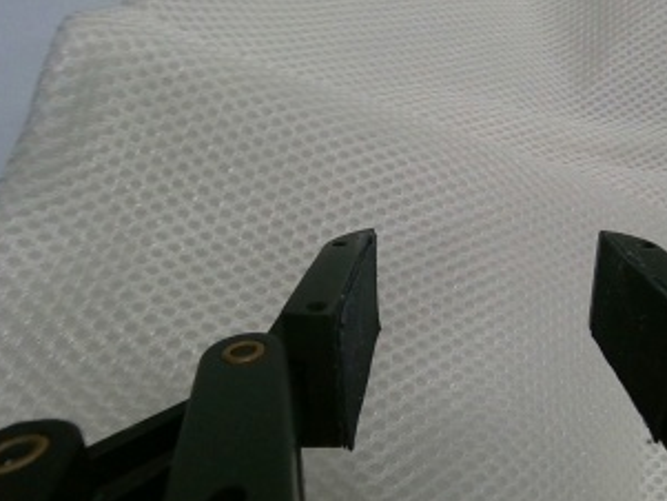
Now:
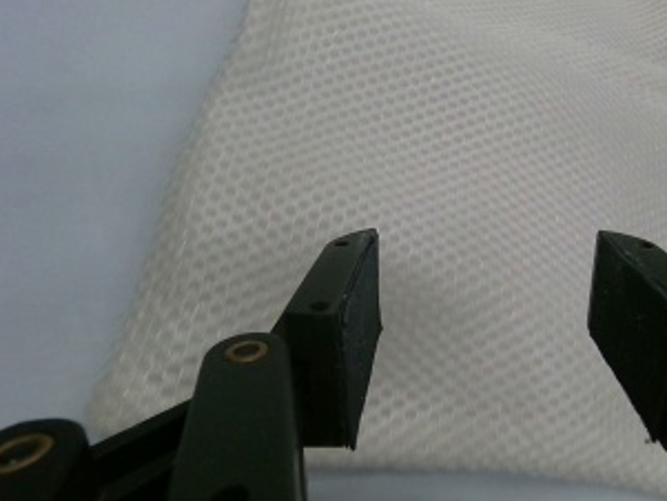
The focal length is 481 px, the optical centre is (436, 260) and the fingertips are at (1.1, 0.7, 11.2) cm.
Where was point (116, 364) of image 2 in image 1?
[92, 370]
